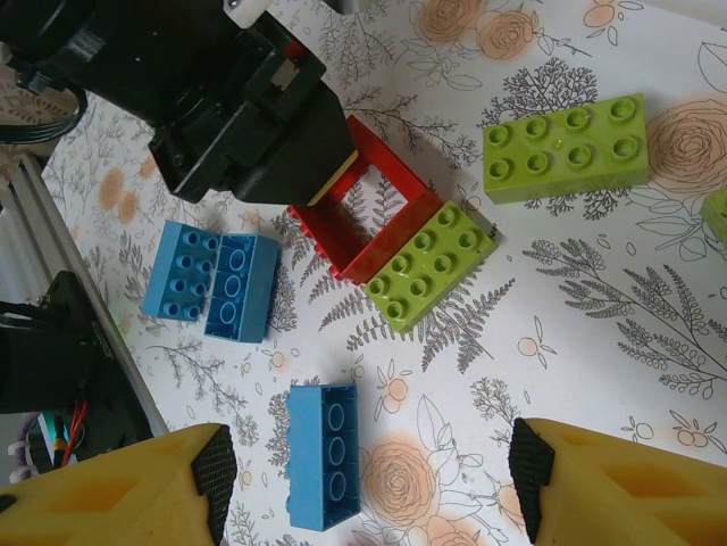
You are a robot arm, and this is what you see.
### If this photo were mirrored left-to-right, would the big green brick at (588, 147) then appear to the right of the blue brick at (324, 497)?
No

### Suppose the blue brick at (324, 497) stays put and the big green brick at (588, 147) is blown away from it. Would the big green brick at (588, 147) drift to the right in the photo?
Yes

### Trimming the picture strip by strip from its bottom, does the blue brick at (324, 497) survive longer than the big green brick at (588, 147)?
No

